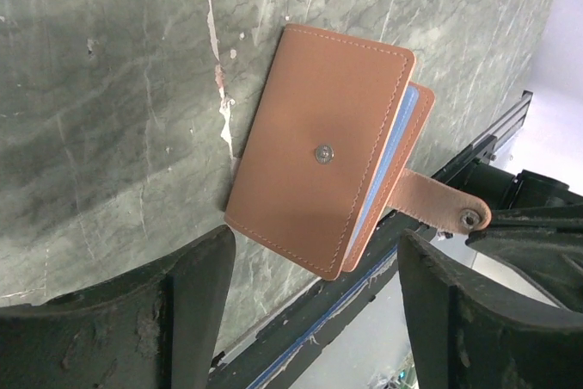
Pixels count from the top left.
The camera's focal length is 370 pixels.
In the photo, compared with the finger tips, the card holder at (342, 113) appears higher.
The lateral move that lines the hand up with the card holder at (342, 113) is 0.4 in to the right.
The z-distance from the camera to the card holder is 6.6 in.
